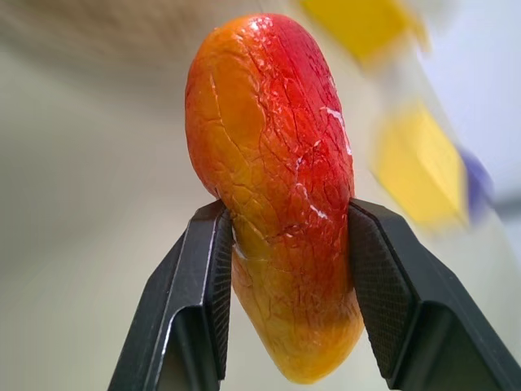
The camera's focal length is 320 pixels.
Query: Looking at the picture, what's the actual width of the mango? Measure in millimetres.
Result: 34
Query: In the real world, how long is the mango? Measure in millimetres.
Result: 101
